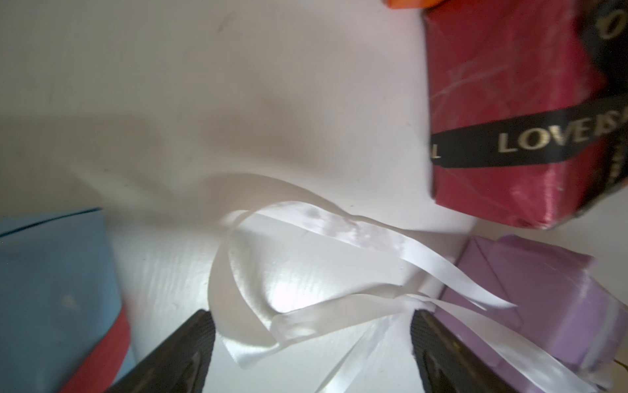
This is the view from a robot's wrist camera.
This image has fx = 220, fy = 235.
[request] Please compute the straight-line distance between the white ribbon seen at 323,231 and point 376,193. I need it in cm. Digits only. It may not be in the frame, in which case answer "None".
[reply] 4.9
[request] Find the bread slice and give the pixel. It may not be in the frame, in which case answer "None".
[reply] None
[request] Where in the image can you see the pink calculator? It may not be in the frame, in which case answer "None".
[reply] None
